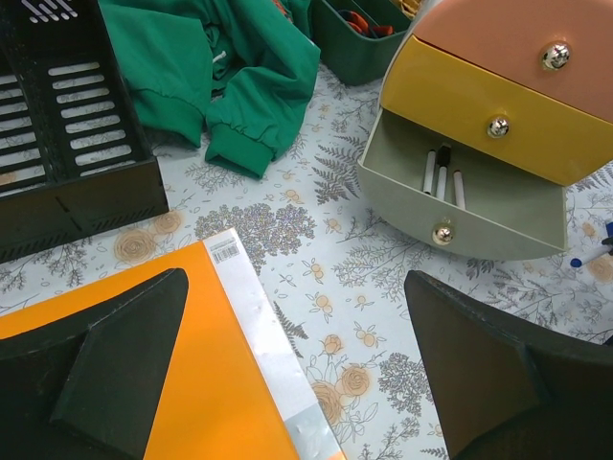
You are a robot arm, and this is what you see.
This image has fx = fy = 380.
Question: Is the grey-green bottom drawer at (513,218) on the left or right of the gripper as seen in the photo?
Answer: right

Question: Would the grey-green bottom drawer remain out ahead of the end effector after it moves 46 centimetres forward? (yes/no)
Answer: no

